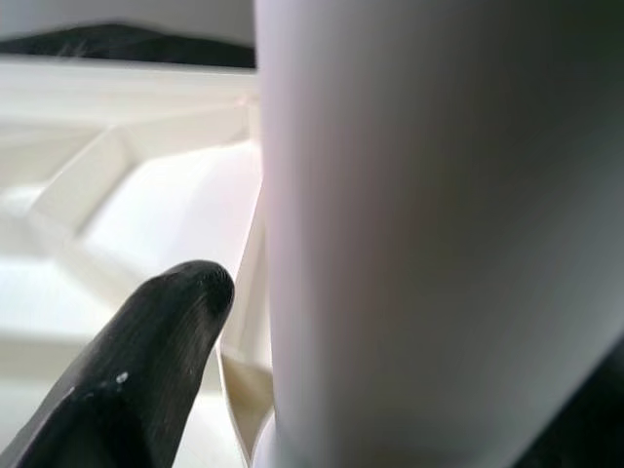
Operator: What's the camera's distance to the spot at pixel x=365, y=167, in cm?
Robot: 4.3
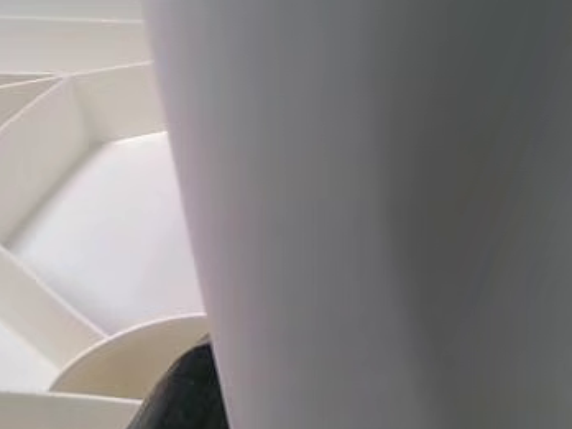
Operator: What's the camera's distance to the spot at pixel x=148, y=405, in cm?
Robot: 6.9
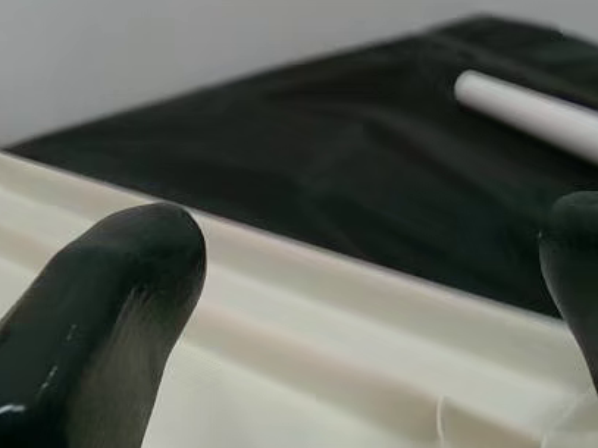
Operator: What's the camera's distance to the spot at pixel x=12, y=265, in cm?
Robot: 33.2
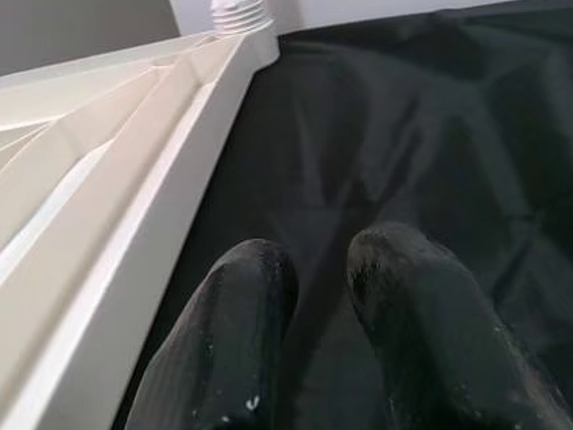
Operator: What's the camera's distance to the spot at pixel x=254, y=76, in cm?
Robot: 46.5
